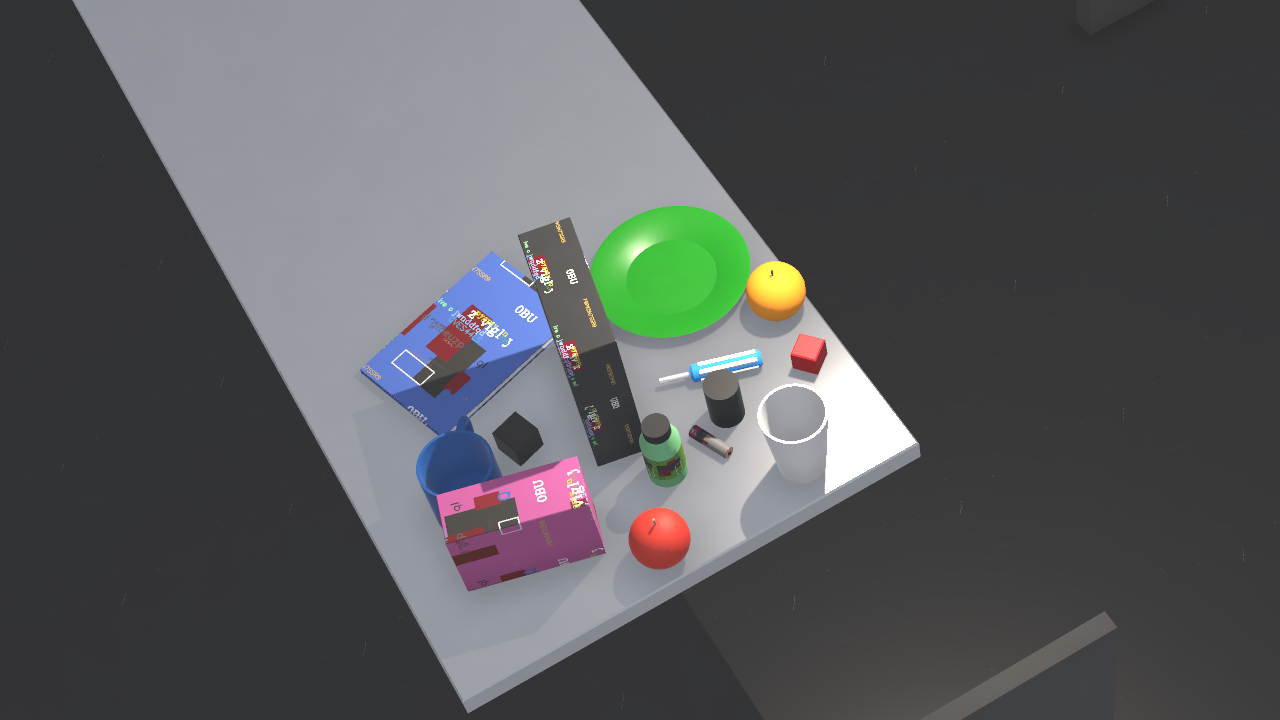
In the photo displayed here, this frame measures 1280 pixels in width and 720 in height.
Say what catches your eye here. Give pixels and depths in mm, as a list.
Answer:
- book (464, 346): 2488 mm
- bottle (662, 451): 2301 mm

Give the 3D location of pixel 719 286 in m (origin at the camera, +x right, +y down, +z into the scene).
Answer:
(0.089, -0.082, 2.481)

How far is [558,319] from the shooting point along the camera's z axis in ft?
7.353

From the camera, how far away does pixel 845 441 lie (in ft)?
7.715

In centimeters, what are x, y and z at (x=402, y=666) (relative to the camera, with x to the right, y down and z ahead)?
(-35.3, 45.5, 330.6)

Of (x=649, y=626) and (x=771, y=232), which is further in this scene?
(x=771, y=232)

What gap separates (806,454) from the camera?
7.451ft

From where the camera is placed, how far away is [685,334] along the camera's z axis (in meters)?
2.441

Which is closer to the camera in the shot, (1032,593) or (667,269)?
(667,269)

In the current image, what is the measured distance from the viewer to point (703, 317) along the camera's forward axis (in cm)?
245.4

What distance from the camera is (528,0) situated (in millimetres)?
2780

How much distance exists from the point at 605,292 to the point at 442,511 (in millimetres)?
365

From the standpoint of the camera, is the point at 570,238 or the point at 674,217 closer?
the point at 570,238

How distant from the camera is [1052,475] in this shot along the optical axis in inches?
130.30

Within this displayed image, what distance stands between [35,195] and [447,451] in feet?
6.077

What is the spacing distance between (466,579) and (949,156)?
5.354 ft

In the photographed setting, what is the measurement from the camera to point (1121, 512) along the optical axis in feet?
10.686

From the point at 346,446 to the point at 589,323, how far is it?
14.68 inches
